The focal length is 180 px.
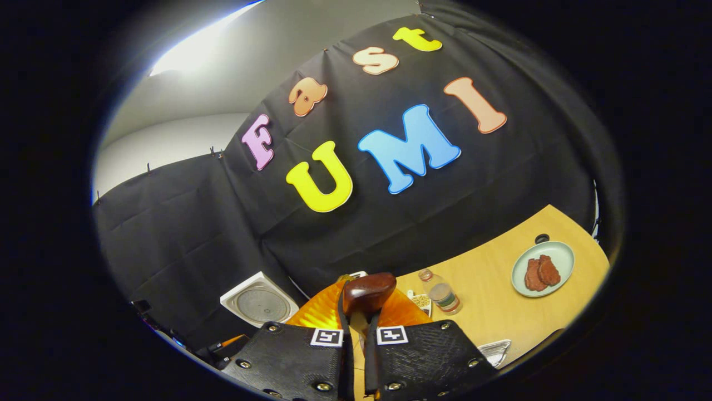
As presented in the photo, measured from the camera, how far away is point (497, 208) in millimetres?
543

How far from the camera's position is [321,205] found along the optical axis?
0.797 meters

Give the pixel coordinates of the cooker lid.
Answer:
(259, 303)

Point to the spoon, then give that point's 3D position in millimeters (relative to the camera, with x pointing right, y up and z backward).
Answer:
[366,292], at (5, -54, -85)

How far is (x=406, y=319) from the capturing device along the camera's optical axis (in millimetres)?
80

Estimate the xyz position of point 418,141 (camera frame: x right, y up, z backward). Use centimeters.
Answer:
(22.8, 26.5, -60.8)

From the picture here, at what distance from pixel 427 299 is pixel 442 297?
6.98 inches

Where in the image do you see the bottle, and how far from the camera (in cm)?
(442,292), 31.0 cm

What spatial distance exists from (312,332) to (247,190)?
1.124 meters

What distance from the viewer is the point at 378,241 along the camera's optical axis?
0.752 meters

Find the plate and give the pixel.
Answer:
(543, 270)

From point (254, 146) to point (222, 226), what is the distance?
26.01 inches

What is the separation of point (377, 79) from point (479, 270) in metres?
0.919

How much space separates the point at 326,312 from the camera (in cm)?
8.8

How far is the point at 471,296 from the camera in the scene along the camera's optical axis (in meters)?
0.354

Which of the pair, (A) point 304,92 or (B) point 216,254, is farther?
(B) point 216,254

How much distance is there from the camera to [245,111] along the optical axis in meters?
1.893

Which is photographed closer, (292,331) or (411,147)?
(292,331)

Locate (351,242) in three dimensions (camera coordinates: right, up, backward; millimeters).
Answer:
(-26, -199, -796)

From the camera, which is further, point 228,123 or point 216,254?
point 228,123

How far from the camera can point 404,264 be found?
0.736 meters
